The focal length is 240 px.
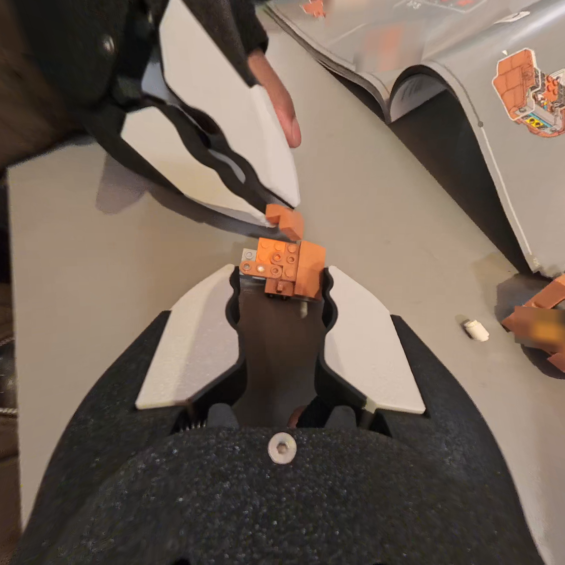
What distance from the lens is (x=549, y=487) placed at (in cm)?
11.8

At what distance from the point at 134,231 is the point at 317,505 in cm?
20.4

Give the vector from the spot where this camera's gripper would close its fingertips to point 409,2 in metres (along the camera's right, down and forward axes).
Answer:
(0.113, -0.240, 0.065)

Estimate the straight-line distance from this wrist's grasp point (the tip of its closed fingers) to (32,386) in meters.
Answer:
0.19

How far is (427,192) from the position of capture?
0.17m

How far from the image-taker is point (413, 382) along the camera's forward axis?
2.69 inches

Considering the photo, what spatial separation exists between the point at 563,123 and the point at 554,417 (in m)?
0.17

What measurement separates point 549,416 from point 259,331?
164 mm

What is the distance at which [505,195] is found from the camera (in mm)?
137

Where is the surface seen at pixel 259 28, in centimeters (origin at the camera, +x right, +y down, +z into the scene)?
(-1.1, -11.9, 11.1)

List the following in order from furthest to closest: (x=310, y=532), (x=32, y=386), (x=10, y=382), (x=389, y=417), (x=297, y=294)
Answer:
1. (x=10, y=382)
2. (x=32, y=386)
3. (x=297, y=294)
4. (x=389, y=417)
5. (x=310, y=532)

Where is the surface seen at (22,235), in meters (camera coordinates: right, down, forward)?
(-0.214, -0.039, 0.195)

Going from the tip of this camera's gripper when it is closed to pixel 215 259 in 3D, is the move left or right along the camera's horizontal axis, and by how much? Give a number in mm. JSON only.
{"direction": "left", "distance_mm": 48}

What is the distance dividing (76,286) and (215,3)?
19.0 cm

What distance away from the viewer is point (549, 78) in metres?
0.14

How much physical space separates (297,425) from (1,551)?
183 mm

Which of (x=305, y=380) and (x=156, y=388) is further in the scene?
(x=305, y=380)

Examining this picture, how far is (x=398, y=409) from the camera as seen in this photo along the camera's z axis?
0.203ft

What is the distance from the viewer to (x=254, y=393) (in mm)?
145

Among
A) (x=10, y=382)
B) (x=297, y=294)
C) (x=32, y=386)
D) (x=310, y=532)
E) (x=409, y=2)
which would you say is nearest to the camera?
(x=310, y=532)

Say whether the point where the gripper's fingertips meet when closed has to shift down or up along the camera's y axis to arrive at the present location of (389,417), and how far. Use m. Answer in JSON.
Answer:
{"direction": "down", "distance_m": 0.042}

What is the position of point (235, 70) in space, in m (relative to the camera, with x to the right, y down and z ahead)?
(-0.020, -0.088, 0.099)

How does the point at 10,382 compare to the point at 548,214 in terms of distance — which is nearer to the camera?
the point at 548,214

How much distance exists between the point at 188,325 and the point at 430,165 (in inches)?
7.69

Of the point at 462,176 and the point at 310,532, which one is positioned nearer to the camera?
the point at 310,532

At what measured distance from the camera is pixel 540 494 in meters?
0.12

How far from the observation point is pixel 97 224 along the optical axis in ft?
0.62
